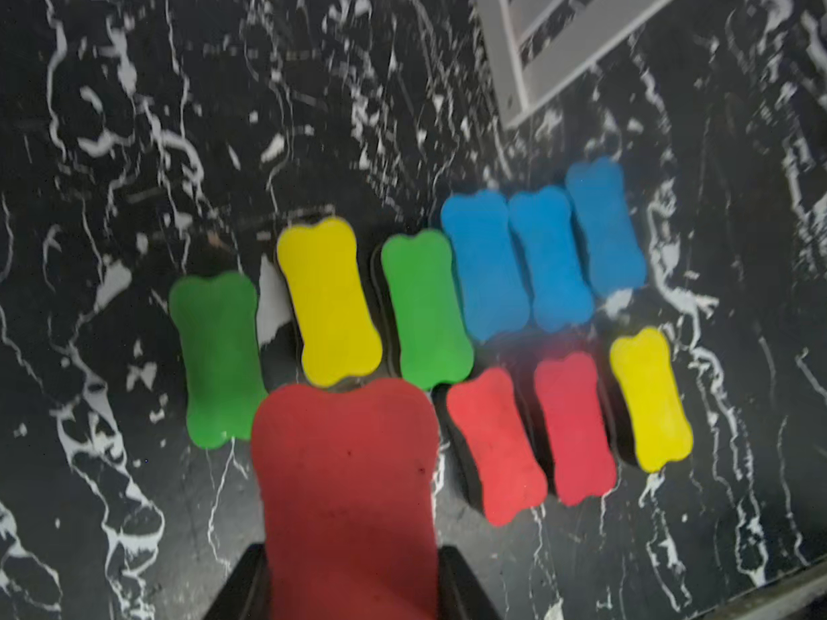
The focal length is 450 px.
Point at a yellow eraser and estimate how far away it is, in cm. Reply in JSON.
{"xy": [314, 249], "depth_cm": 21.2}
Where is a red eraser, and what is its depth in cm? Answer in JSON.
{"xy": [565, 378], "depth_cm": 23.5}
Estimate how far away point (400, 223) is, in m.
0.242
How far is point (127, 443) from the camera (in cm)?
20.6
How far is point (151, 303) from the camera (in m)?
0.212
